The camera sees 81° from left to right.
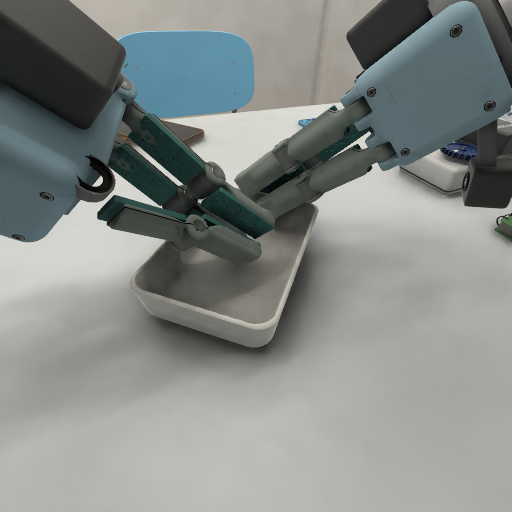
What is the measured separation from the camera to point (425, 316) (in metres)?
0.195

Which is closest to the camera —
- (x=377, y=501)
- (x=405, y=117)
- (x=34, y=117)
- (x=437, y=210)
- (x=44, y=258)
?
(x=34, y=117)

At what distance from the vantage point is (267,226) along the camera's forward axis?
19.5 centimetres

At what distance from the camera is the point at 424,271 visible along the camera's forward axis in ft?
0.749

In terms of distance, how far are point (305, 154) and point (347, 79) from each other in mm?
2774

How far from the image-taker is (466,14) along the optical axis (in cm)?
11.7

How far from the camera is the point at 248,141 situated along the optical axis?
1.407ft

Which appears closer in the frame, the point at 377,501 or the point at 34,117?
the point at 34,117

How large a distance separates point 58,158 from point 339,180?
0.151 metres

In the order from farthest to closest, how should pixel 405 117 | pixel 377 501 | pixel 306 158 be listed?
pixel 306 158, pixel 405 117, pixel 377 501

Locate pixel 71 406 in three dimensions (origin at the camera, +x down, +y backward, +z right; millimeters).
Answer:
(74, -148, -91)

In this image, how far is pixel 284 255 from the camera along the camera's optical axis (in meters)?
0.232

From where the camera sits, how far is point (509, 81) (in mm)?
133

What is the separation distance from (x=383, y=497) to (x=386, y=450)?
0.018 meters

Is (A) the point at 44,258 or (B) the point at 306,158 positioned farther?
(A) the point at 44,258

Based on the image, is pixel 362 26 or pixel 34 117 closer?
pixel 34 117

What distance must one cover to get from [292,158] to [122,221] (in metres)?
0.117

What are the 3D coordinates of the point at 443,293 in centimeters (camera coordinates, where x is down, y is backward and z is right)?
(2.6, -21.1, 13.2)

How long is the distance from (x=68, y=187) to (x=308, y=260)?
17.2 cm

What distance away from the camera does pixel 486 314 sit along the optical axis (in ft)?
0.648

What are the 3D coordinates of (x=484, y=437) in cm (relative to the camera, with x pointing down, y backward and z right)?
(8.5, -14.1, 10.7)

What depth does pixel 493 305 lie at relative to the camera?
20.4 centimetres

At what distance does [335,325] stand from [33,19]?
0.621ft
